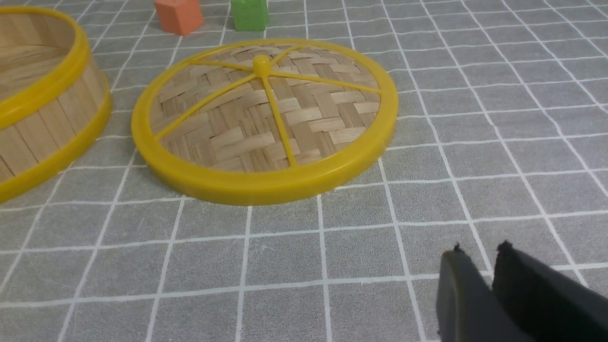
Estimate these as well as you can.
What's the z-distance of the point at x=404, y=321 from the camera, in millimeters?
233 millimeters.

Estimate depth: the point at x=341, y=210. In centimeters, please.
30 centimeters.

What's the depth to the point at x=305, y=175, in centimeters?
30 centimeters.

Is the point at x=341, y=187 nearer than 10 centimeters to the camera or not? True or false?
False.

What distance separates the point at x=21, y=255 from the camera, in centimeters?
28 centimeters.

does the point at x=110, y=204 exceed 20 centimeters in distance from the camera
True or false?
True.

